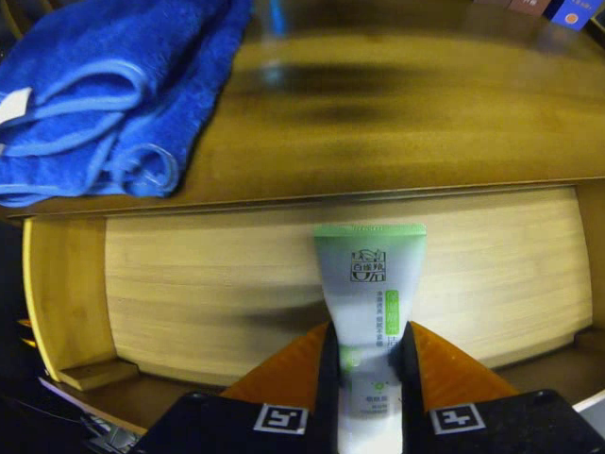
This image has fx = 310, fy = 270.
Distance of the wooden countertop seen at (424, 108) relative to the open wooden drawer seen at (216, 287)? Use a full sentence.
As the crow flies, the open wooden drawer seen at (216, 287) to the wooden countertop seen at (424, 108) is 19.3 centimeters.

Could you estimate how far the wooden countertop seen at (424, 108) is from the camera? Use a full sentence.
The distance between the lens and the wooden countertop seen at (424, 108) is 14.2 centimeters.

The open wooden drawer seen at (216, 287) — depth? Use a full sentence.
The camera sees the open wooden drawer seen at (216, 287) at a depth of 22.0 centimeters.

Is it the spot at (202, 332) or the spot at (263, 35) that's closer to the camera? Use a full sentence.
When the spot at (202, 332) and the spot at (263, 35) are compared by distance to the camera, the closer is the spot at (263, 35).

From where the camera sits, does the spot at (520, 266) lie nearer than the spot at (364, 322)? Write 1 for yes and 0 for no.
0

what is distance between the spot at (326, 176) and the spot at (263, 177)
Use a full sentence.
Going straight from the spot at (326, 176) to the spot at (263, 177) covers 2.9 centimeters.

